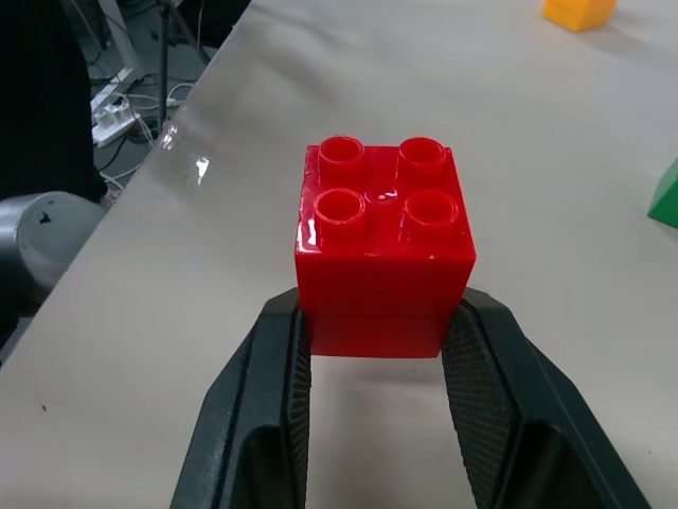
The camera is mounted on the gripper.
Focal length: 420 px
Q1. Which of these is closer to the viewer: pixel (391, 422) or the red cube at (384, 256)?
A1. The red cube at (384, 256)

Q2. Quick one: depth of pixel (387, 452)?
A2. Roughly 3.7 inches

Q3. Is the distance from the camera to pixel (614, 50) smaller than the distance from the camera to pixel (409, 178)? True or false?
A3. False

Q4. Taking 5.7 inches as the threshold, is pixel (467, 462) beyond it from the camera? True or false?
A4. False

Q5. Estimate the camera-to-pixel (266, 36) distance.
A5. Roughly 9.6 inches

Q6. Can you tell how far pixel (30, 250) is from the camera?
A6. Roughly 9.3 inches

